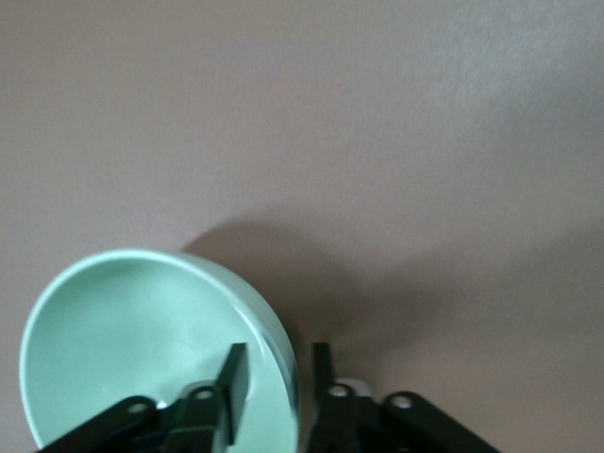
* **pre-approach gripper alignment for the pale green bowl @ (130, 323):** 7 cm to the left and 1 cm up
